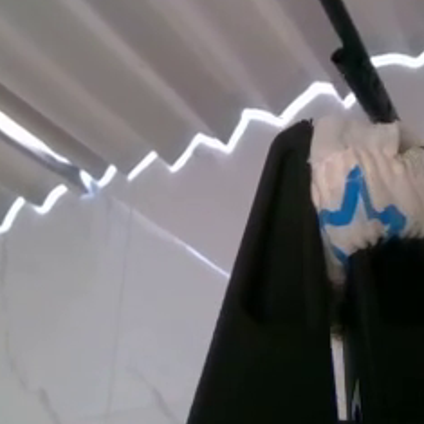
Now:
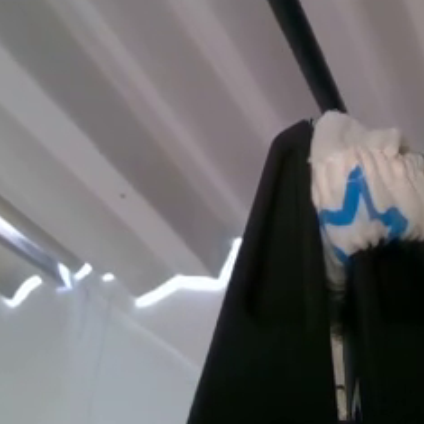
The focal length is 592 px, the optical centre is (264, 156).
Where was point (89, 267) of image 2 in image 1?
[113, 170]
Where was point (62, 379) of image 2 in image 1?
[94, 274]
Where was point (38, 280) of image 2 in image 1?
[64, 188]
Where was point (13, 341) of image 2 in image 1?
[47, 245]
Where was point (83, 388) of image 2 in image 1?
[115, 280]
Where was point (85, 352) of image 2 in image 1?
[114, 249]
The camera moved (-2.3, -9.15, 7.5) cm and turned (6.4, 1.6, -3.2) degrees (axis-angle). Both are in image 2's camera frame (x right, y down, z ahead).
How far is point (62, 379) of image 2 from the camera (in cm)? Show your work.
In image 1: (94, 274)
Lens distortion: small
Corrected for the turn = (94, 274) rotated by (-6.4, -1.6, 3.2) degrees = (62, 335)
Shift in y = 335 − 379 = -44 px
Pixels from centre = 335 − 156 = 179 px
Depth = (focal length × move down − pixels from centre × move ahead) ÷ shift = (592 × (-9.15) − 179 × 7.5) ÷ (-44) = (-5416.8 − 1342.5) ÷ (-44) = -6759.3 ÷ (-44) = 153.6 cm
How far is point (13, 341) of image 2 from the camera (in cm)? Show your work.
In image 1: (47, 245)
Lens distortion: small
Corrected for the turn = (47, 245) rotated by (-6.4, -1.6, 3.2) degrees = (16, 302)
Shift in y = 302 − 341 = -39 px
Pixels from centre = 302 − 156 = 146 px
Depth = (focal length × move down − pixels from centre × move ahead) ÷ shift = (592 × (-9.15) − 146 × 7.5) ÷ (-39) = (-5416.8 − 1095) ÷ (-39) = -6511.8 ÷ (-39) = 167.0 cm
